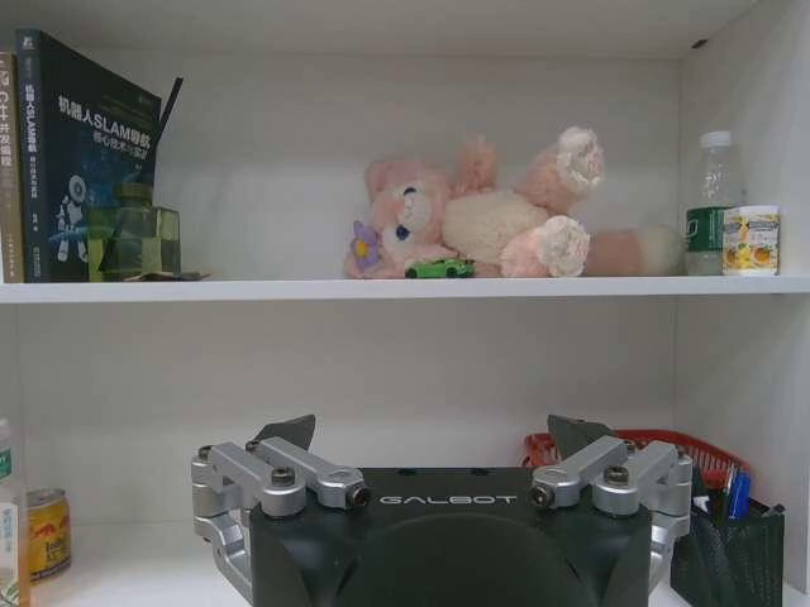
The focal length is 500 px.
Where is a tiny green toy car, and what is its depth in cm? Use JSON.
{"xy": [446, 268], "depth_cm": 55.3}
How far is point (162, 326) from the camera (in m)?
0.705
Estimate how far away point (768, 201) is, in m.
0.574
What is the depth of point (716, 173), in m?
0.607
